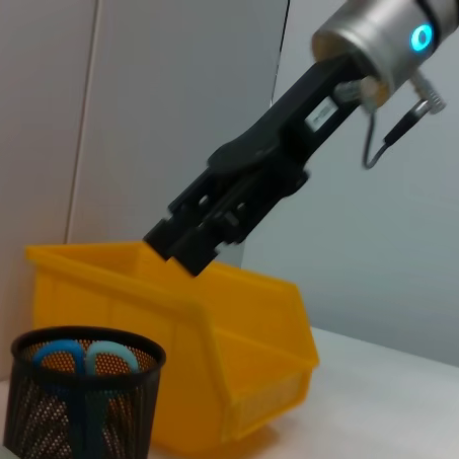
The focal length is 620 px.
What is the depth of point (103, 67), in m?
0.561
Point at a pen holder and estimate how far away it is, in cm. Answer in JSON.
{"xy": [78, 426], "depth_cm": 31.6}
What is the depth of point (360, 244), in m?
0.919
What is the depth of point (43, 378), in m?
0.312
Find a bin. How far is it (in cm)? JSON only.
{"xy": [231, 328], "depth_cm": 56.5}
